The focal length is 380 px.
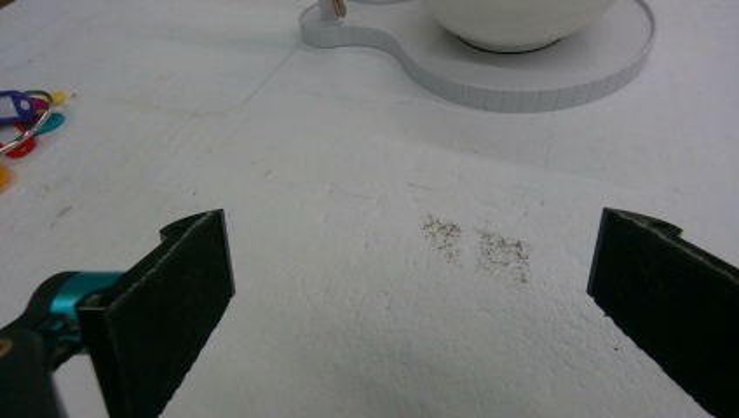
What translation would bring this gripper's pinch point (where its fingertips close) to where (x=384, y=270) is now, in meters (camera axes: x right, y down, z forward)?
(-0.002, 0.022, 0.059)

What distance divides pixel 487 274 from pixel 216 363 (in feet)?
0.392

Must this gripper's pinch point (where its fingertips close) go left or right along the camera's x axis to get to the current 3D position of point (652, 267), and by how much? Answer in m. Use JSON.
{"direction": "right", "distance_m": 0.048}

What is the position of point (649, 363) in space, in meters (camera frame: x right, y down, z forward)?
(0.100, 0.055, 0.134)

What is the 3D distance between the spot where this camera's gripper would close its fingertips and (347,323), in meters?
0.065

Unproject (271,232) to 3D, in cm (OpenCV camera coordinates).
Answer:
(-5.0, 1.2, 19.4)

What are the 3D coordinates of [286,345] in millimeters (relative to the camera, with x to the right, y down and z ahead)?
(-34, 57, 157)

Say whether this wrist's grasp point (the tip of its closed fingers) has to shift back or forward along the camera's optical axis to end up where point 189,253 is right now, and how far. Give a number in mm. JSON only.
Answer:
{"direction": "back", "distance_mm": 38}

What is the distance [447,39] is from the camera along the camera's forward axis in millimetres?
260

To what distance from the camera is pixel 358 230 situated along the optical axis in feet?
0.617

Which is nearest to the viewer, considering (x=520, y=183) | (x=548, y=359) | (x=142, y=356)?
(x=142, y=356)

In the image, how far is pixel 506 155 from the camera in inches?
8.06

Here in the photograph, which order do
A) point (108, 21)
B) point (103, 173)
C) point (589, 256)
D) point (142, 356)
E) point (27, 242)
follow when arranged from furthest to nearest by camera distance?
point (108, 21) > point (103, 173) > point (27, 242) > point (589, 256) > point (142, 356)

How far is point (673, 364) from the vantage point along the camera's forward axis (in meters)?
0.072

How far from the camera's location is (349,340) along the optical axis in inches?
6.08

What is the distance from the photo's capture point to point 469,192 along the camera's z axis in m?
0.193

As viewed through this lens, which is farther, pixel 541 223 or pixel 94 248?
pixel 94 248

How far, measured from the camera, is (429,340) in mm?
150

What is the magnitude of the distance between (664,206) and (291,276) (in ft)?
0.573

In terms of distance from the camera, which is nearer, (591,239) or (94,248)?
(591,239)

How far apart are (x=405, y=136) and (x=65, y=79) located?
0.322m

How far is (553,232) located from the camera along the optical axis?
0.564ft

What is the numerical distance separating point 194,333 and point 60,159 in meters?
0.266

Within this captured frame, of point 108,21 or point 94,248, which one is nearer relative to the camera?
point 94,248

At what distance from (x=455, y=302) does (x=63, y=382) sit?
17.0 centimetres

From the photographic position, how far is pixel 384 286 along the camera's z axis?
0.167m
